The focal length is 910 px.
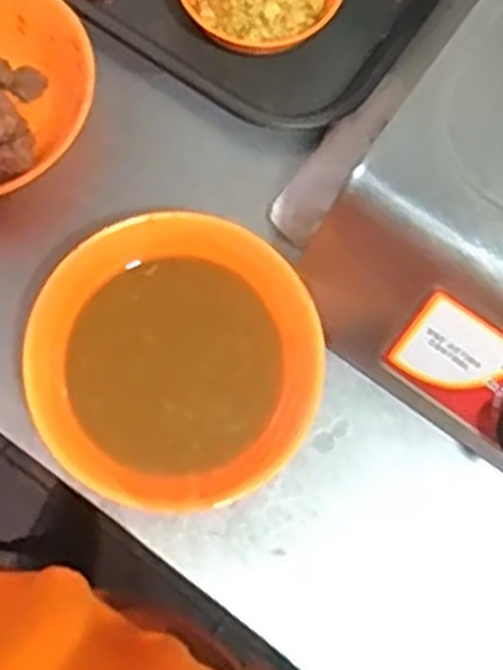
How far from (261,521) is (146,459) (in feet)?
0.250

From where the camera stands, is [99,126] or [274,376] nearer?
[274,376]

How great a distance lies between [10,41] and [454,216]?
12.09 inches

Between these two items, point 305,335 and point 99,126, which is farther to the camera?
point 99,126

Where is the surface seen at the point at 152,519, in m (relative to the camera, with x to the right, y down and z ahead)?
(-0.055, 0.100, 0.513)

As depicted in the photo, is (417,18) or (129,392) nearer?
(129,392)

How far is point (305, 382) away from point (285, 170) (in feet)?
0.506

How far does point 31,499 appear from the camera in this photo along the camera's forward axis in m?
1.465

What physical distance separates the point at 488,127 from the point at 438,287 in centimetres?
8.5

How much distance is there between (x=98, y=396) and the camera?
497 millimetres

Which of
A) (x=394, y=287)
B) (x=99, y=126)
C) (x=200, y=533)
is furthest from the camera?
(x=99, y=126)

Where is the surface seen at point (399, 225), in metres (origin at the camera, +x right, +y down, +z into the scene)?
(0.073, -0.054, 0.450)

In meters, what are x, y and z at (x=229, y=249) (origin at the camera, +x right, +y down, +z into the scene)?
(-0.012, -0.048, 0.502)

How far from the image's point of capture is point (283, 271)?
500mm

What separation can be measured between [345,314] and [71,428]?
0.518ft

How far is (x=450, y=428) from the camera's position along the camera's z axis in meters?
0.506

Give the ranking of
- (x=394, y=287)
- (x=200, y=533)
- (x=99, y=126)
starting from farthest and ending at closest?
1. (x=99, y=126)
2. (x=200, y=533)
3. (x=394, y=287)

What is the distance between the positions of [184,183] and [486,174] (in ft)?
0.678

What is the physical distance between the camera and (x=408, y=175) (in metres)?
0.449

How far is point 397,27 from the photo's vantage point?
23.37 inches

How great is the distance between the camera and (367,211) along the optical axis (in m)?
0.455

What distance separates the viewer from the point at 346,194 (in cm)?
45.4

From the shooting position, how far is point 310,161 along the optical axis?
1.862ft
